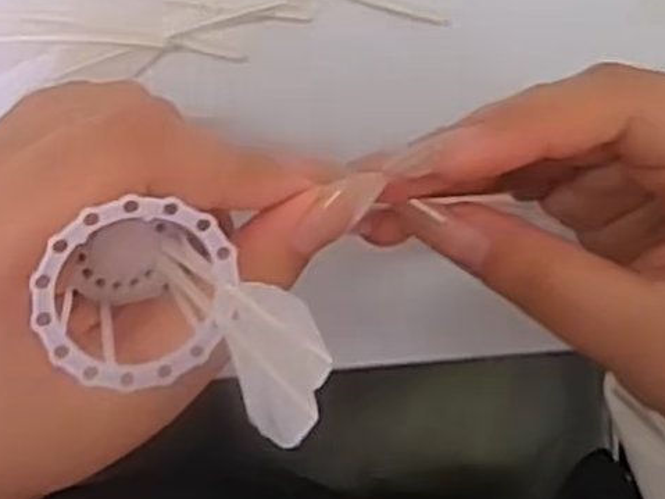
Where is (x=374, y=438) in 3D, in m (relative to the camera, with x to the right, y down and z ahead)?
(0.019, 0.088, 0.443)

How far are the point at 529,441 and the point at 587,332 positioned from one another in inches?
8.86

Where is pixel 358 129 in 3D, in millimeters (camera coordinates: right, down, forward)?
(8, -35, 273)

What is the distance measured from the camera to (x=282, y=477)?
430 mm

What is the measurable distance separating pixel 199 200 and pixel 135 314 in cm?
3.6

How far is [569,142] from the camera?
20.4 centimetres

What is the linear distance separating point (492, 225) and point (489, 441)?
0.24m

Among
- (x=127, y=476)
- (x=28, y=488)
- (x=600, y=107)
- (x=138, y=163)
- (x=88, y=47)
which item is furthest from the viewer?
(x=127, y=476)

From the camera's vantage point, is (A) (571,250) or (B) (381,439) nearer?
(A) (571,250)

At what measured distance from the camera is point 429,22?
10.77 inches

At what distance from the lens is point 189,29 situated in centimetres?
26.5

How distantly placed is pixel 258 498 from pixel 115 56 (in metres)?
0.22

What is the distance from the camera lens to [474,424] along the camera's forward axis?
437 millimetres

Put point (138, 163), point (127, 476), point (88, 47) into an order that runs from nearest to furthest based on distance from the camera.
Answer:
point (138, 163) < point (88, 47) < point (127, 476)

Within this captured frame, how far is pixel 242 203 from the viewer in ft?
0.64

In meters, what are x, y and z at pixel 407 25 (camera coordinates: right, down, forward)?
(0.022, -0.065, 0.273)

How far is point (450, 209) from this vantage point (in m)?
0.22

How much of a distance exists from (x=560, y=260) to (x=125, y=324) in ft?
0.32

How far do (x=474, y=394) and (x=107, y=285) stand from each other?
261mm

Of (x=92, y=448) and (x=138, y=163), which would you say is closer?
(x=138, y=163)

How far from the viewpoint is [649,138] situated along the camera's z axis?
0.676 feet

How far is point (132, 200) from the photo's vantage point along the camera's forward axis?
0.581 feet

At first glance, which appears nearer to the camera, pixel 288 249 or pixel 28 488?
pixel 288 249
